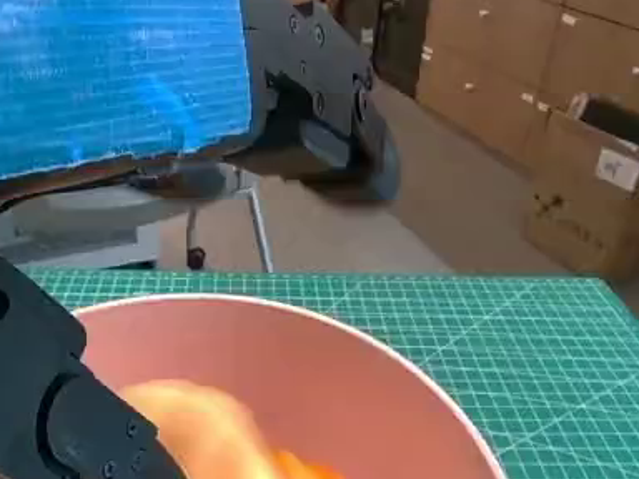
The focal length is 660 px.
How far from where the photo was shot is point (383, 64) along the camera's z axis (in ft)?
9.891

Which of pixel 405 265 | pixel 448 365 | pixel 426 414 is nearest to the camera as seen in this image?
pixel 426 414

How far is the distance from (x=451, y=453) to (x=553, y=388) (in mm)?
185

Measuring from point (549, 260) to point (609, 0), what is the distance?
754 mm

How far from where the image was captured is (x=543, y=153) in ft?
6.163

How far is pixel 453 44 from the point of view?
2552 mm

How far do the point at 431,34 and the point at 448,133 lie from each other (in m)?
0.401

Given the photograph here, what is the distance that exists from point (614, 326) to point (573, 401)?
3.54 inches

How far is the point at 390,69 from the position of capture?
2.973 m

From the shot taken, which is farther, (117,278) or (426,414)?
(117,278)

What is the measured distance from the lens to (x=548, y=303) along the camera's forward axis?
0.463m

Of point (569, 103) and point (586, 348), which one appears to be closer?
point (586, 348)

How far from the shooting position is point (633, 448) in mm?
352

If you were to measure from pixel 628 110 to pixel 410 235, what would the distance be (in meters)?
0.650

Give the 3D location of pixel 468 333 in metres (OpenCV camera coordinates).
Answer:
(0.094, 0.060, 0.427)

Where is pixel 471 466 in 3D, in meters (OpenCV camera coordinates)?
(0.049, 0.074, 0.216)

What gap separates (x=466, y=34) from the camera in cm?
247.8

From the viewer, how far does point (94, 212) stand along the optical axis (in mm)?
1025

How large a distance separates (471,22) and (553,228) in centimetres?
94.3

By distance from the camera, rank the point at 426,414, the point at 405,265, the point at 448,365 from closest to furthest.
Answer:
1. the point at 426,414
2. the point at 448,365
3. the point at 405,265

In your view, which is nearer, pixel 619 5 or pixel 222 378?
pixel 222 378

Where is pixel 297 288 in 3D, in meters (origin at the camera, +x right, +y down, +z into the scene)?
(-0.016, 0.034, 0.452)

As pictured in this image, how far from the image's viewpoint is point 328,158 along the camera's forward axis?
5.54 inches
